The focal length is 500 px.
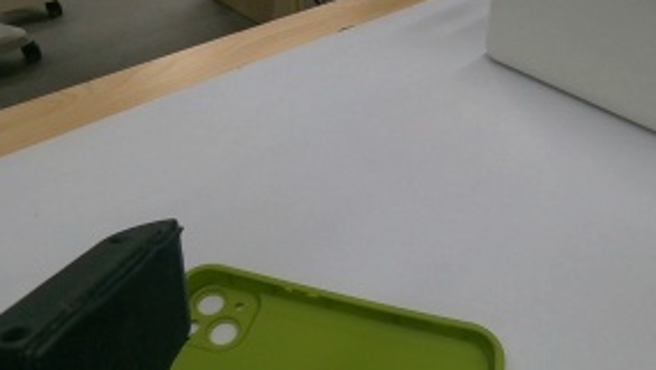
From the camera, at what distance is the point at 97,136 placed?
0.351 m

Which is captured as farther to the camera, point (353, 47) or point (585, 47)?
point (353, 47)

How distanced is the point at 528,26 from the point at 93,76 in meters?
1.576

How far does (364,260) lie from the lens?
26.2 centimetres

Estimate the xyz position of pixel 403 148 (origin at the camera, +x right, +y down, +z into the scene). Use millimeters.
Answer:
(51, -25, 333)

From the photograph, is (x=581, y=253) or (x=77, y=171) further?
(x=77, y=171)

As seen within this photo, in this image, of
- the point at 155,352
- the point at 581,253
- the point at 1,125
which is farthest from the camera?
the point at 1,125

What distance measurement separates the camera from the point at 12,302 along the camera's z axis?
25.0 cm

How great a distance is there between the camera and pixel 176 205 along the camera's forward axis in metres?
0.298

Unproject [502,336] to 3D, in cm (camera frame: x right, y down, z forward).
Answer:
(8.2, 7.1, 22.3)

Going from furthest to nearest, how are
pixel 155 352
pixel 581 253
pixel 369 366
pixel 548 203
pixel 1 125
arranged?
pixel 1 125
pixel 548 203
pixel 581 253
pixel 369 366
pixel 155 352

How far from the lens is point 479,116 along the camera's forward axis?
0.361 meters

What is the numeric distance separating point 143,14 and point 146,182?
1.903 m

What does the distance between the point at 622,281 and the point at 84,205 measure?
30.0 cm

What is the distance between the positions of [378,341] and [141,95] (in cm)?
30.3

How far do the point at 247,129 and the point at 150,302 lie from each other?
28.3cm

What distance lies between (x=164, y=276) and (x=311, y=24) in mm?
479

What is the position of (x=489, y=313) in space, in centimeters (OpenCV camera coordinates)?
(7.8, 6.2, 23.3)

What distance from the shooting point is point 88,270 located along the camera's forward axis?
2.84 inches

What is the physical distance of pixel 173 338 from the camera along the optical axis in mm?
84

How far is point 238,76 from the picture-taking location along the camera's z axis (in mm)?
408

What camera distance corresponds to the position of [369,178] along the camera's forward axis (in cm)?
31.2

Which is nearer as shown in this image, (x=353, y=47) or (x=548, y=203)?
(x=548, y=203)
